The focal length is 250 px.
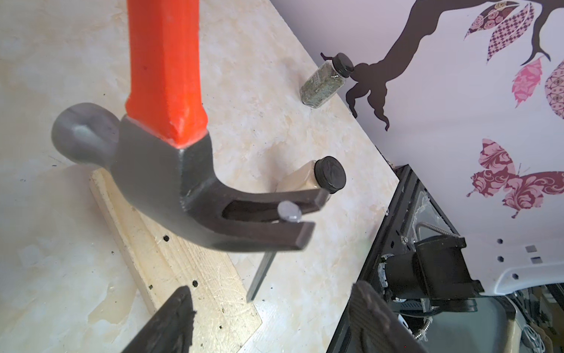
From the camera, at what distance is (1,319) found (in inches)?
7.30

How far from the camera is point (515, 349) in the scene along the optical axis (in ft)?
1.904

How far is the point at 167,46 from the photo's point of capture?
58mm

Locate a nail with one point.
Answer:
(264, 273)

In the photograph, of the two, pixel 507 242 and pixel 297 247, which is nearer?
pixel 297 247

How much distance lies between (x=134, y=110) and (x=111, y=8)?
38.0cm

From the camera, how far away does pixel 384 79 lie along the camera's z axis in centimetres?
60.8

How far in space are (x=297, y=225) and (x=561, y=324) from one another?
1.349m

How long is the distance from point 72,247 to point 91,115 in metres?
0.191

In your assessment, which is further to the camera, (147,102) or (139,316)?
(139,316)

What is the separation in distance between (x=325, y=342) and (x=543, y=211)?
56.5cm

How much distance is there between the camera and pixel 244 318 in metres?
0.255

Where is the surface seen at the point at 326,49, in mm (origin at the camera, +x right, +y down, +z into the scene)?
(117, -315, 644)

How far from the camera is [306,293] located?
1.165ft

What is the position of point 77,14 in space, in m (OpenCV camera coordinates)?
(-0.264, -0.195, 0.294)

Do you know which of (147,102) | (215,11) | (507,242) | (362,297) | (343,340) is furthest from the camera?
(215,11)

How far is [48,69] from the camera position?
25.7 cm

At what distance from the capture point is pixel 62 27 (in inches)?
10.97
